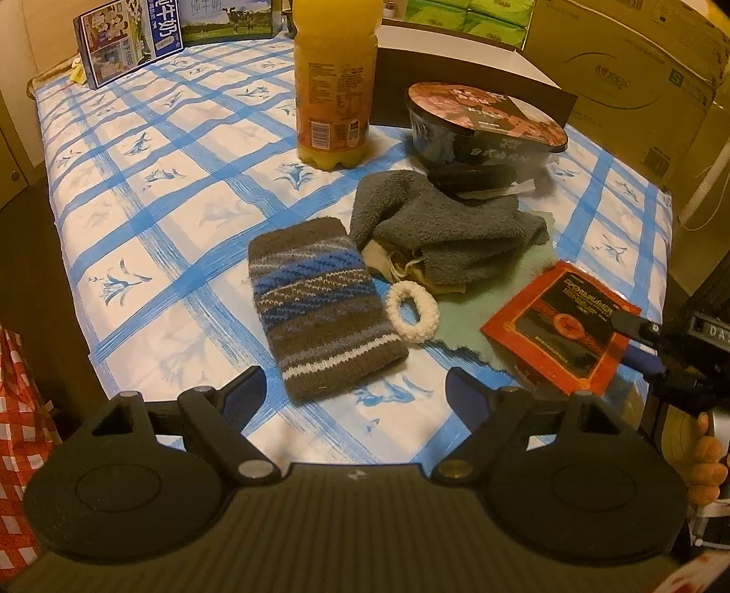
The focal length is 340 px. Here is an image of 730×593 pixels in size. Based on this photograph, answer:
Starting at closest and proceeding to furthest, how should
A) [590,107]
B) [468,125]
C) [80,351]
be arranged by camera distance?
[80,351] → [468,125] → [590,107]

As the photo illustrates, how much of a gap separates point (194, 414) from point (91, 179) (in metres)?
0.449

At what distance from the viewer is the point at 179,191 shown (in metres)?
0.332

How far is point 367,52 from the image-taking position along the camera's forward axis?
10.78 inches

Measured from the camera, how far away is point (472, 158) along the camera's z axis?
13.53 inches

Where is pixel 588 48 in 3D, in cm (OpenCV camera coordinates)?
(44.2, -45.9, 40.8)

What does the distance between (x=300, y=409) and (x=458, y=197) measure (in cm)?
19.6

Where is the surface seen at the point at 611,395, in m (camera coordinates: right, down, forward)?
(0.231, 0.096, 0.233)

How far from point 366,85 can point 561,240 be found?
0.909 ft

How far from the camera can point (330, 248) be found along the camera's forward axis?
0.267 metres

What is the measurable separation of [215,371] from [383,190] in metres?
0.193

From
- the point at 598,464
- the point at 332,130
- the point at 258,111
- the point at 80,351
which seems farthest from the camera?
the point at 258,111

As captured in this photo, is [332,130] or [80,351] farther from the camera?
[332,130]

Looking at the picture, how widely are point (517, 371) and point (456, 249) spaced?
105 millimetres

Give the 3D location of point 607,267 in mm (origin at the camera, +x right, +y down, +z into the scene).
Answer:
(303, -26, 328)

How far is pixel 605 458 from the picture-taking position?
0.052 m

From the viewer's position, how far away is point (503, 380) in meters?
0.240

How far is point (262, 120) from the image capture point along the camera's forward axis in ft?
1.407

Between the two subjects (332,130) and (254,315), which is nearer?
(254,315)

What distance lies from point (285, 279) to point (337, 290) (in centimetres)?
4.1

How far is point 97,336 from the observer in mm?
227

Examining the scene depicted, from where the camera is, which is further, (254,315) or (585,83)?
(585,83)

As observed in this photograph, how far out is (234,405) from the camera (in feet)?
0.356
